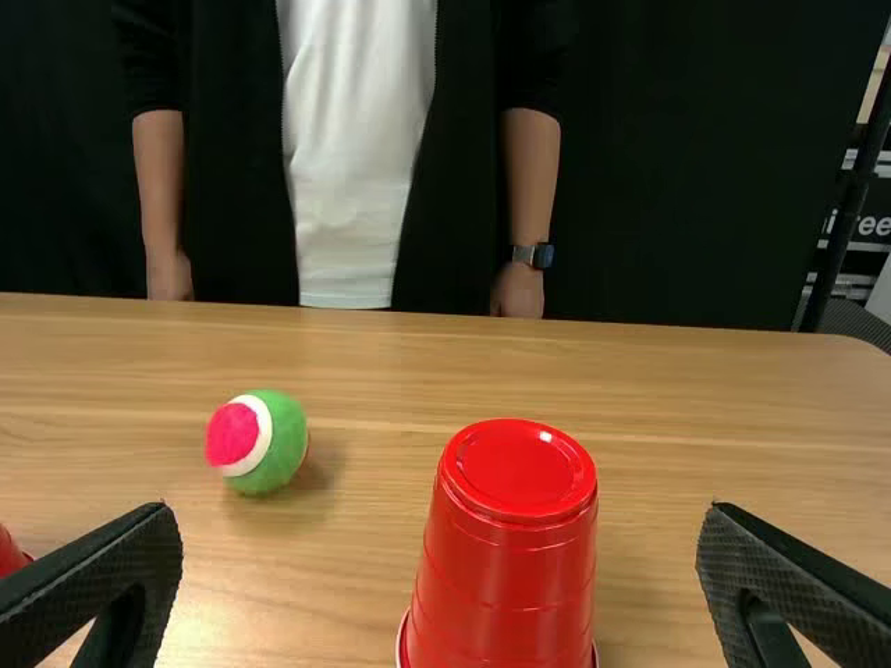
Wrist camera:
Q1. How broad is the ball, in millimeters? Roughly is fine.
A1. 61

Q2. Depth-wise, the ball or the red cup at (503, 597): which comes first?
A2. red cup

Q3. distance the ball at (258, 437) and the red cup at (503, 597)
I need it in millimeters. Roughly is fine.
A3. 194

